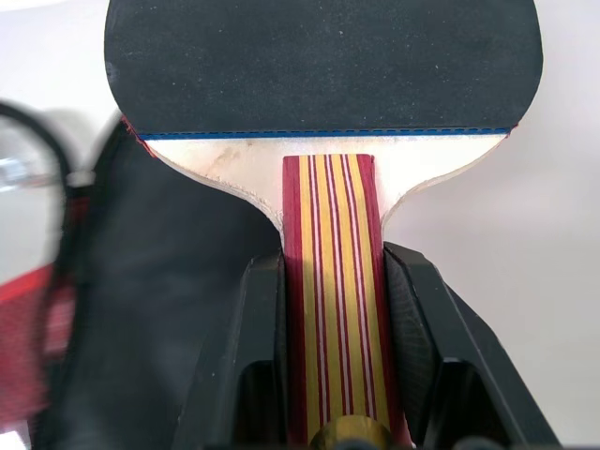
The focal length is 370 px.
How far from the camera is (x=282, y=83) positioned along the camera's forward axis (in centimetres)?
11.5

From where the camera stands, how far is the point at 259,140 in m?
0.112

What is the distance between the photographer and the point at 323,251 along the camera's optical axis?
0.089 meters

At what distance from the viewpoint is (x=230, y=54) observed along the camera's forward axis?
11.6 cm

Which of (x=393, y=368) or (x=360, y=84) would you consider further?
(x=360, y=84)

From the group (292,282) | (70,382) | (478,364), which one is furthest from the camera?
(70,382)

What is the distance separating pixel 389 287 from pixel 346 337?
0.053 ft

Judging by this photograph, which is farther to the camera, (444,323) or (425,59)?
(425,59)

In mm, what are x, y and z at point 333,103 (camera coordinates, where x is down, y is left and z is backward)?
(-37, -12, -114)

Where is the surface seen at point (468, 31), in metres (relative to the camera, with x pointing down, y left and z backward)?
(-0.061, -0.055, -0.116)

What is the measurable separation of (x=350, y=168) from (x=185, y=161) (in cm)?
4.8

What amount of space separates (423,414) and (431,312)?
0.71 inches

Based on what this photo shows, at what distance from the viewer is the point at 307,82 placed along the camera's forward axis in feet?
0.379

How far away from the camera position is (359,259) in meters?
0.088

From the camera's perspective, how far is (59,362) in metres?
0.177

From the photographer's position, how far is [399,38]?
11.6 cm

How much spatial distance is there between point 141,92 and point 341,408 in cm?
10.4

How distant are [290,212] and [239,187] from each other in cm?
1.9

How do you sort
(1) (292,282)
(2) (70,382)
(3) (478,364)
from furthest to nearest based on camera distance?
(2) (70,382), (1) (292,282), (3) (478,364)

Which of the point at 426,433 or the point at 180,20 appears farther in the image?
the point at 180,20

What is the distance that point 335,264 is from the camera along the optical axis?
86mm

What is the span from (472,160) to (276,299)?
7.5 centimetres

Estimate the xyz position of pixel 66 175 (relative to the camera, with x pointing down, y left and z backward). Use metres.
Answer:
(-0.031, 0.146, -0.234)
